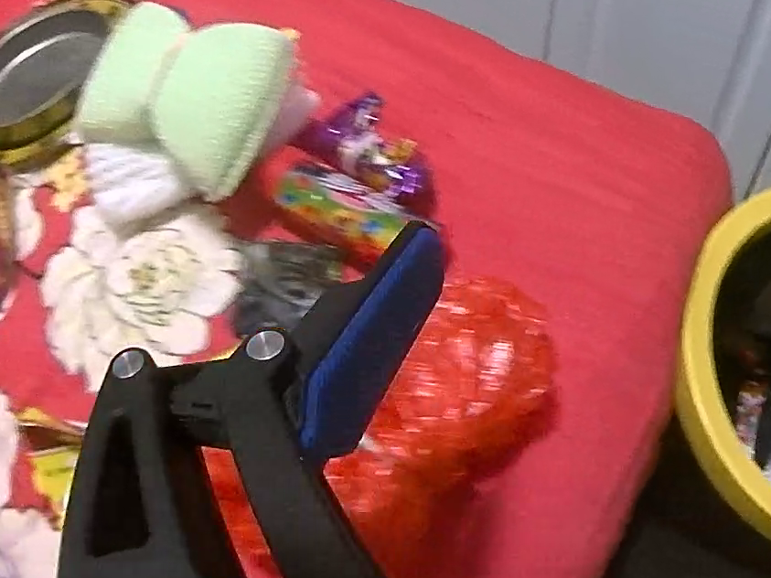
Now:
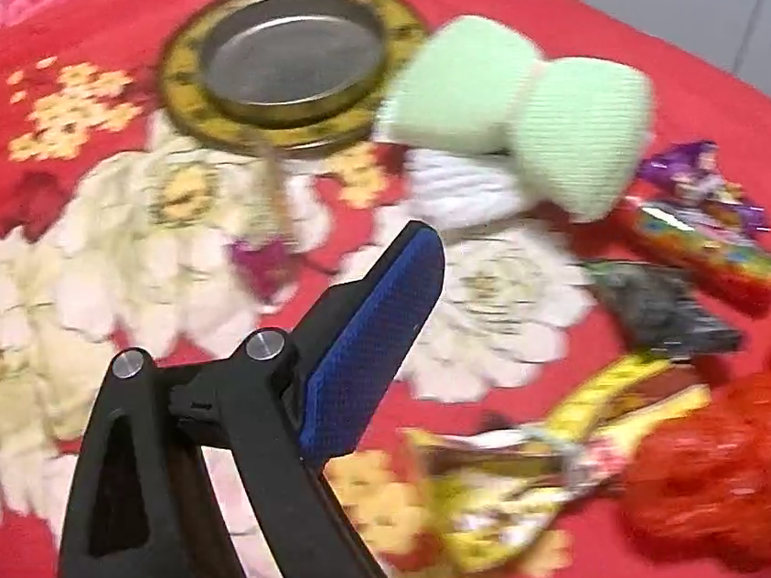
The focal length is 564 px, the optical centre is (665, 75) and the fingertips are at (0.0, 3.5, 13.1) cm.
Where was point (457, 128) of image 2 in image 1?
[116, 118]
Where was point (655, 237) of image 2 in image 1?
[294, 210]
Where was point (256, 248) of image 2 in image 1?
out of view
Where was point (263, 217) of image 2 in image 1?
out of view
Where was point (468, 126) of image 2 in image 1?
[123, 114]
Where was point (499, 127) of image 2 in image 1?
[143, 110]
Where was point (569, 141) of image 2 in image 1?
[198, 114]
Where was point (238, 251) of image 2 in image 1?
out of view
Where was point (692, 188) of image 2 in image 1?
[347, 151]
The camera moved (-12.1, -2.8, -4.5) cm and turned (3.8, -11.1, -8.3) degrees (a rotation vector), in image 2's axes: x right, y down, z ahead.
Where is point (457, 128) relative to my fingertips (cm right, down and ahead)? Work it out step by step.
Match in image 1: (116, 118)
Lens distortion: too large to triangulate
Depth by eye ≈ 25.7 cm
Right of the camera ≈ -10.0 cm
Down from the camera ≈ 2.5 cm
From the fingertips = (right, down, depth) − fingertips = (-10.0, 2.5, 25.7) − (0.0, 3.5, 13.1) = (-10.0, -1.0, 12.6) cm
Between the fingers? no
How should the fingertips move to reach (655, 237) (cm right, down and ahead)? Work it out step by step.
Match in image 1: (294, 210)
Lens distortion: too large to triangulate
Depth by eye ≈ 26.7 cm
Right of the camera ≈ -0.5 cm
Down from the camera ≈ 7.9 cm
From the fingertips = (right, down, depth) − fingertips = (-0.5, 7.9, 26.7) − (0.0, 3.5, 13.1) = (-0.5, 4.4, 13.6) cm
Between the fingers? no
